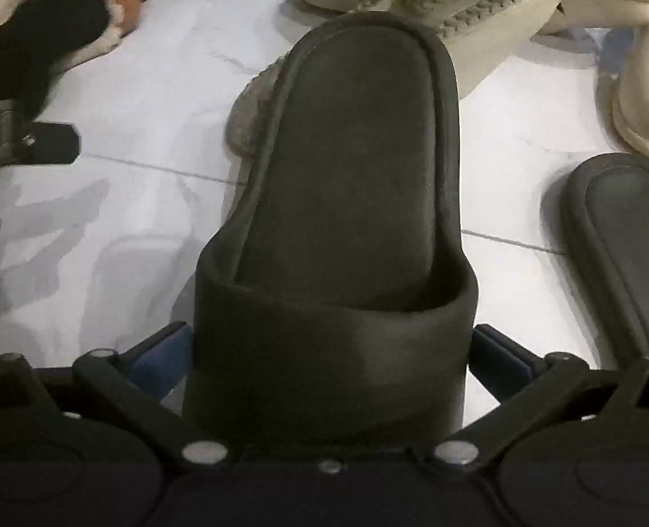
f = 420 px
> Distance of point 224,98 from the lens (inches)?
12.0
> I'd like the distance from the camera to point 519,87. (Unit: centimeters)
26.5
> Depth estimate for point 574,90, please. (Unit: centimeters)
25.7
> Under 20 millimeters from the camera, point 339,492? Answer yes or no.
No
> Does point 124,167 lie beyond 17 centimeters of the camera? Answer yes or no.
Yes
